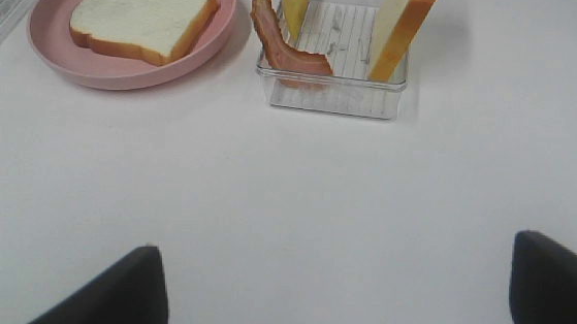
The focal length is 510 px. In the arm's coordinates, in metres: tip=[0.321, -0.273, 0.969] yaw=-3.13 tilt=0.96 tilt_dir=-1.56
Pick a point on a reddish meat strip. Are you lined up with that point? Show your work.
Reddish meat strip: pixel (280, 41)
Where the gripper would land, going straight down: below the image
Offset right in the image ≈ -0.038 m
Offset up in the image ≈ 0.295 m
Image right, in the arm's axes = (cos(yaw), sin(yaw)) = (cos(-3.13), sin(-3.13)) = (-1.000, -0.012)
Image up, in the arm's axes = (-sin(yaw), cos(yaw)) = (0.012, -1.000)
Move = offset right × image right + offset up × image up = -0.038 × (-1.000, -0.012) + 0.295 × (0.012, -1.000) = (0.042, -0.295) m
New position = tip + move = (0.321, -0.273) + (0.042, -0.295) = (0.363, -0.568) m
Distance to move = √(0.042² + (-0.295)²) = 0.298 m
Lined up (within 0.02 m)? 0.298 ≥ 0.02, so no
